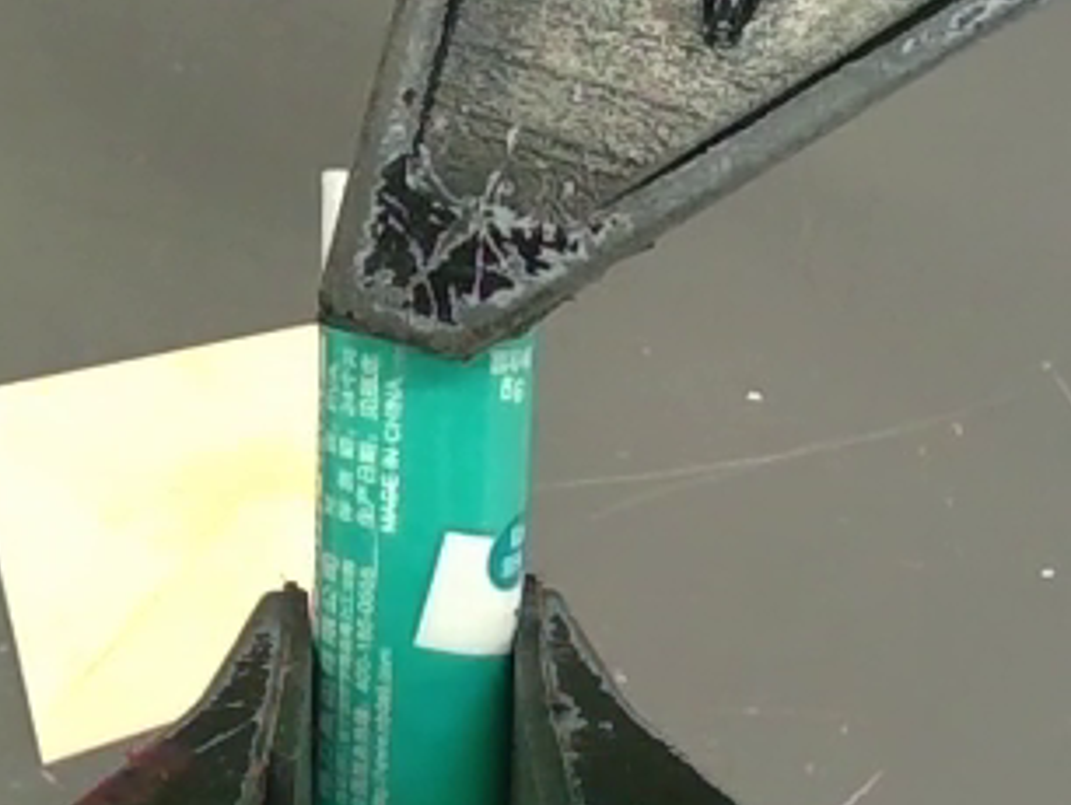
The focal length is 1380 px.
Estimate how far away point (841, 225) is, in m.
0.515
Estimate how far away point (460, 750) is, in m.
0.122
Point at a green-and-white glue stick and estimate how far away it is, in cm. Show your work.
Position in the image: (428, 439)
Edges: (317, 684), (509, 693)
Apparent size = √((509 - 317)² + (693 - 684)²) = 192 px
True size ≈ 1.7 cm
Depth = focal length × true size / apparent size = 1380 × 1.7 / 192 = 12.2 cm
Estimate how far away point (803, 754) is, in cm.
54.8
